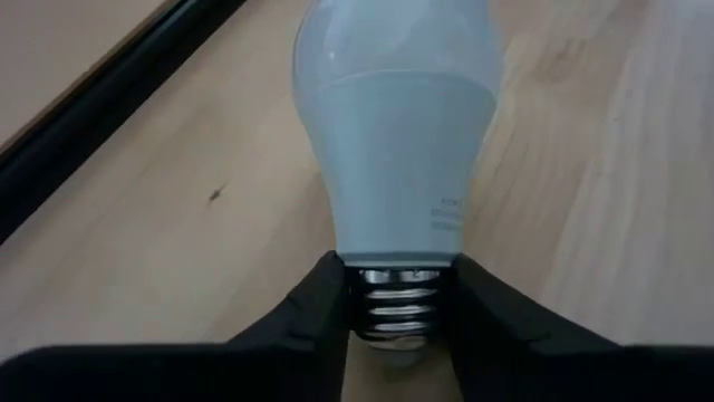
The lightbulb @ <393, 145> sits 9.1 centimetres from the camera.
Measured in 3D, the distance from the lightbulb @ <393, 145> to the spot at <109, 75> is 18.4 centimetres.
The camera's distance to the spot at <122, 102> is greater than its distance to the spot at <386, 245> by 10.2 centimetres.
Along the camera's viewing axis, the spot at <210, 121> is 17.4 centimetres out.
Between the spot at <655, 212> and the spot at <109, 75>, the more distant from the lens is the spot at <109, 75>.
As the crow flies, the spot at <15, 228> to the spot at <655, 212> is 26.0 centimetres.
